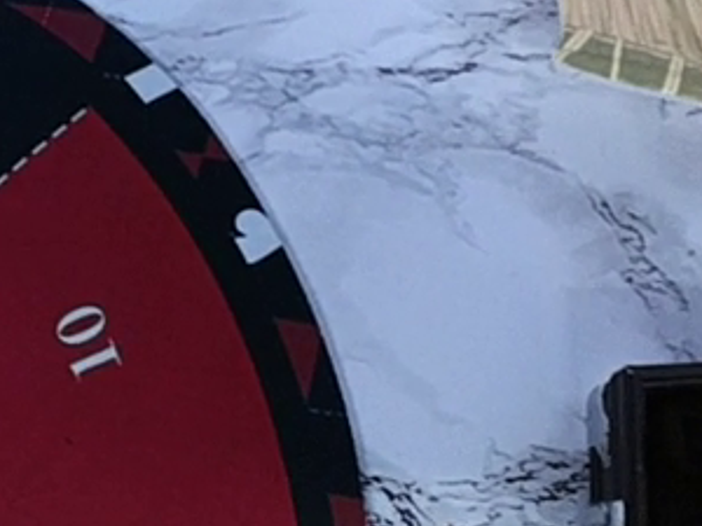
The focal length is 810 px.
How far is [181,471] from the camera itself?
0.200 metres

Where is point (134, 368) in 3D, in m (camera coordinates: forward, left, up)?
(0.207, 0.056, -0.028)

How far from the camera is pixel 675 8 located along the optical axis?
22.1 centimetres

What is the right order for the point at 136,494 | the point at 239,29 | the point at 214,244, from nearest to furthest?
the point at 136,494 < the point at 214,244 < the point at 239,29

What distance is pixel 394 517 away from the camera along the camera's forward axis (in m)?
0.201

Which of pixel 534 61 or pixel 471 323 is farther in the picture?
pixel 534 61

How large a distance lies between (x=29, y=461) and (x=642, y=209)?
185 mm

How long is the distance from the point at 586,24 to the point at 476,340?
0.091 meters

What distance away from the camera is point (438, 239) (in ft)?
0.732

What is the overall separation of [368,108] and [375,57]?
1.8cm

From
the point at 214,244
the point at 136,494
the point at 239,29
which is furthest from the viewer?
the point at 239,29

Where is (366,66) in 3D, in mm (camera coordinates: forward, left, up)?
(238, -5, 59)

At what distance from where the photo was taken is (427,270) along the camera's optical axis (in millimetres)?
220

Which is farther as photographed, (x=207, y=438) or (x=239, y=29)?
(x=239, y=29)

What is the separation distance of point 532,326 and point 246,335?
0.077 meters

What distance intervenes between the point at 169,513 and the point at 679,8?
7.95 inches

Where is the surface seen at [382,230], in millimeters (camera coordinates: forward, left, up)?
(223, -9, 9)

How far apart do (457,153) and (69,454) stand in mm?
136

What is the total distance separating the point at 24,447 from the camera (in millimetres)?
199

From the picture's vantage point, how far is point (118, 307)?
0.694 feet

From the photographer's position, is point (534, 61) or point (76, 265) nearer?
point (76, 265)

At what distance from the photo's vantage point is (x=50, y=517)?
7.64 inches

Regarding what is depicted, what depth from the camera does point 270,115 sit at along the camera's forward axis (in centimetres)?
23.2
